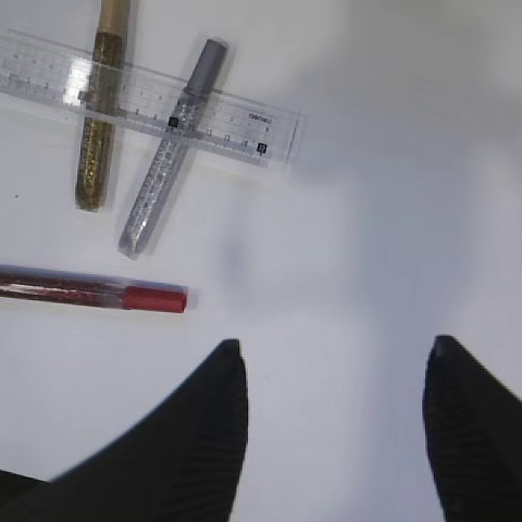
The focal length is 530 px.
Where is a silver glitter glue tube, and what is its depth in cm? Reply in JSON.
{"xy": [171, 152], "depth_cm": 30.3}
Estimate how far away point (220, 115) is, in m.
0.309
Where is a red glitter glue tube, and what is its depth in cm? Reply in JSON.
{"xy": [19, 283], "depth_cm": 30.3}
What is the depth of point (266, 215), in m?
0.315
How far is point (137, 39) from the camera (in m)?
0.306
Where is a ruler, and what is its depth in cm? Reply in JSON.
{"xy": [34, 70], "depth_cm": 30.4}
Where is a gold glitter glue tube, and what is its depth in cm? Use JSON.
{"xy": [109, 49], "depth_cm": 29.7}
